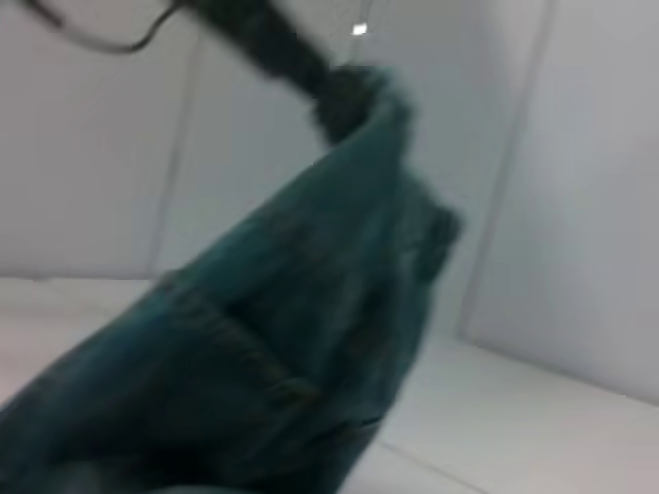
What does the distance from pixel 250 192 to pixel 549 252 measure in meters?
0.521

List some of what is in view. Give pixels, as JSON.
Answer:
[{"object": "raised shorts", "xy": [278, 350]}]

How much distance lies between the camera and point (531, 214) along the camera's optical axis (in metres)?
1.070

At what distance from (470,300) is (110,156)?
0.646m

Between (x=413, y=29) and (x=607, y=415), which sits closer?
(x=607, y=415)

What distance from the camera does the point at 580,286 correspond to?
1019mm

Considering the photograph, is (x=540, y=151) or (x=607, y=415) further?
(x=540, y=151)

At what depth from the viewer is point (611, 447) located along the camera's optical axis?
27.04 inches

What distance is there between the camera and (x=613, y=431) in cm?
75.5

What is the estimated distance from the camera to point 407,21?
1.228m

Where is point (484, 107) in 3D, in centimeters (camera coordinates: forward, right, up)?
(112.8, 26.7, 25.5)

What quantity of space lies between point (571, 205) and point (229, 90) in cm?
59.1

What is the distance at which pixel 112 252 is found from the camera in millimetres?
942

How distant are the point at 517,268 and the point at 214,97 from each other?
1.905ft

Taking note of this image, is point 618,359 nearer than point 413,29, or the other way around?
point 618,359

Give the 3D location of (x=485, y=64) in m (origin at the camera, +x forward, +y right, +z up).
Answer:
(1.133, 0.269, 0.333)

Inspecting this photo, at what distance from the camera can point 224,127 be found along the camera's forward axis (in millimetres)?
1026

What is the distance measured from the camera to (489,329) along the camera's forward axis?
109.8 centimetres
